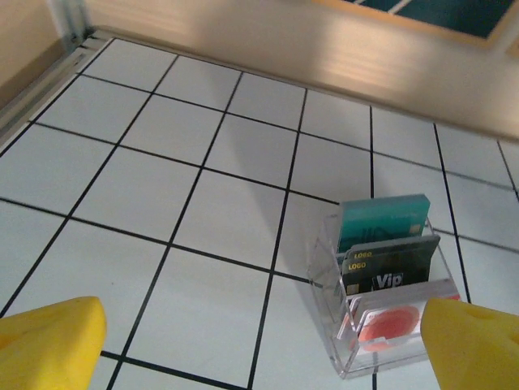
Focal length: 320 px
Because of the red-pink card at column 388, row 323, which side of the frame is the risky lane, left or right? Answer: right
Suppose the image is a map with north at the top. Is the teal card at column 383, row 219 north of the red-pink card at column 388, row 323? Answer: yes
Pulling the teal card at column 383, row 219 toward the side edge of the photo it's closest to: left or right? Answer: right
